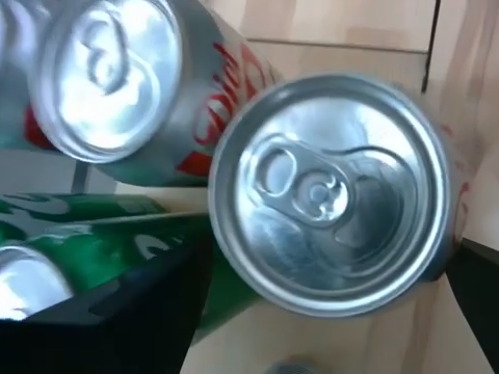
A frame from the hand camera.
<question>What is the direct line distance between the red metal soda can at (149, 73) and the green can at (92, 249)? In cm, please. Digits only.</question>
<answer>6.0</answer>
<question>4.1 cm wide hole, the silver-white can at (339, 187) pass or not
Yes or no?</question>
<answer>No.</answer>
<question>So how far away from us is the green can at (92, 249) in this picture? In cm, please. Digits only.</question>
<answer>10.9</answer>
